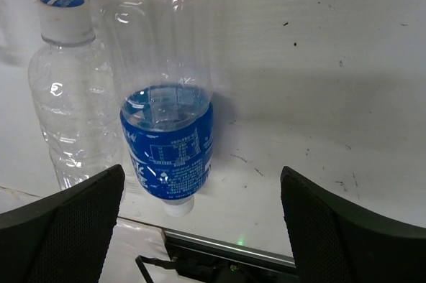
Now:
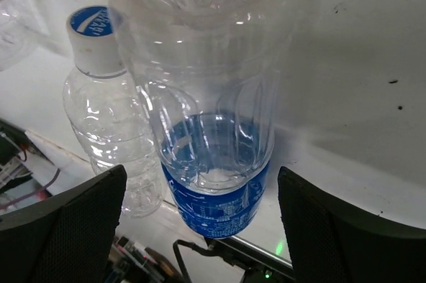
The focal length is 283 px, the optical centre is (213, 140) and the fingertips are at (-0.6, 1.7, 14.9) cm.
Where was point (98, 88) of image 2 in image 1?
[64, 58]
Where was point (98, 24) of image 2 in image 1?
[64, 1]
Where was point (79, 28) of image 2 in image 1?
[48, 2]
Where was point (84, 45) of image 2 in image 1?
[53, 15]
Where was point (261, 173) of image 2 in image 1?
[207, 118]
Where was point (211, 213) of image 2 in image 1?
[168, 154]
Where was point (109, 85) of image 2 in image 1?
[75, 53]
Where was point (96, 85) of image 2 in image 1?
[62, 56]
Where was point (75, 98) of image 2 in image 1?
[41, 70]
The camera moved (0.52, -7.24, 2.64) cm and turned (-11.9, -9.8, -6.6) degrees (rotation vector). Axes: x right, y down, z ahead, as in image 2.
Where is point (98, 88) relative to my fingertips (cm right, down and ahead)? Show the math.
Match in image 1: (64, 58)
Lens distortion: small
Corrected for the turn = (64, 58) rotated by (11.9, 9.8, 6.6) degrees = (125, -17)
Disparity in y = -17 − 88 = -105 px
Pixels from centre = -17 − 140 = -157 px
Depth = (focal length × move down − pixels from centre × move ahead) / disparity = (283 × (-7.24) − (-157) × 2.64) / (-105) = (-2048.92 − (-414.48)) / (-105) = -1634.44 / (-105) = 15.6 cm
Right of the camera = (x − centre x) × depth / focal length = (98 − 213) × 15.6 / 283 = -6.3 cm
Down from the camera = (y − centre y) × depth / focal length = (88 − 140) × 15.6 / 283 = -2.9 cm
From the fingertips = (right, down, depth) − fingertips = (-6.3, -2.9, 15.6) − (-0.6, 1.7, 14.9) = (-5.7, -4.6, 0.7) cm
Between the fingers? no
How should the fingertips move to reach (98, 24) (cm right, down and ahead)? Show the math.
Match in image 1: (64, 1)
Lens distortion: small
Corrected for the turn = (64, 1) rotated by (11.9, 9.8, 6.6) degrees = (126, -83)
Disparity in y = -83 − 24 = -107 px
Pixels from centre = -83 − 140 = -223 px
Depth = (focal length × move down − pixels from centre × move ahead) / disparity = (283 × (-7.24) − (-223) × 2.64) / (-107) = (-2048.92 − (-588.72)) / (-107) = -1460.2 / (-107) = 13.6 cm
Right of the camera = (x − centre x) × depth / focal length = (98 − 213) × 13.6 / 283 = -5.5 cm
Down from the camera = (y − centre y) × depth / focal length = (24 − 140) × 13.6 / 283 = -5.6 cm
From the fingertips = (right, down, depth) − fingertips = (-5.5, -5.6, 13.6) − (-0.6, 1.7, 14.9) = (-4.9, -7.3, -1.3) cm
Between the fingers? no
